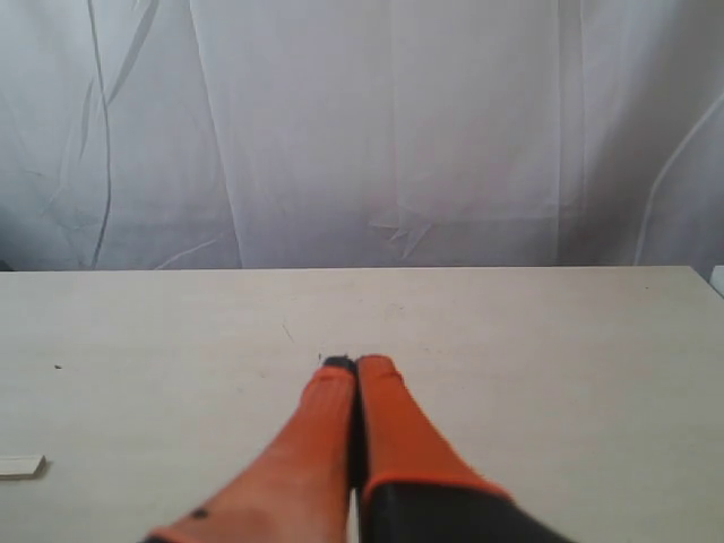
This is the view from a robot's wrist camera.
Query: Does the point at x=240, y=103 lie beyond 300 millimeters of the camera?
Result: yes
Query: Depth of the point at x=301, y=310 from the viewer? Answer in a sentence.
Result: The distance from the camera to the point at x=301, y=310 is 63.3 centimeters.
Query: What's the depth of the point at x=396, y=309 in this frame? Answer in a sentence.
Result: From the viewpoint of this photo, the point at x=396, y=309 is 62.8 centimeters away.
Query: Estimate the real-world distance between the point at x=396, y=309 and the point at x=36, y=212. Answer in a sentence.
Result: The real-world distance between the point at x=396, y=309 and the point at x=36, y=212 is approximately 59.8 centimeters.
